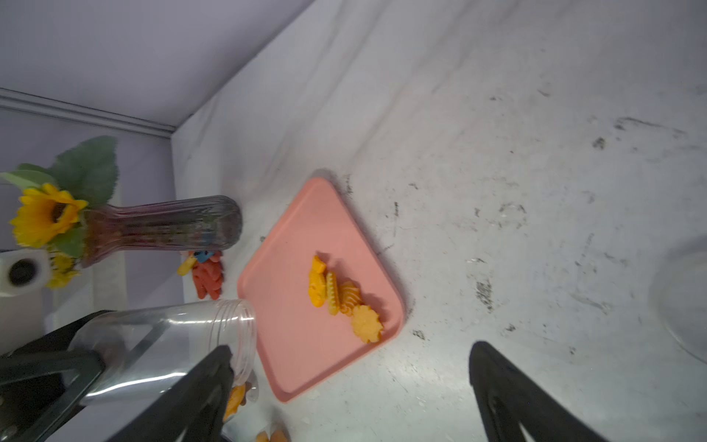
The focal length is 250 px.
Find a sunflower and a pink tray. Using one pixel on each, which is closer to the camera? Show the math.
Sunflower: at (55, 218), depth ≈ 29.6 cm
Pink tray: at (308, 341), depth ≈ 38.0 cm
Comparison: 29.6 < 38.0
Closer to the camera: sunflower
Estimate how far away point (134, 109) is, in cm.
62.5
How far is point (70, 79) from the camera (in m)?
0.496
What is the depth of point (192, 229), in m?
0.432
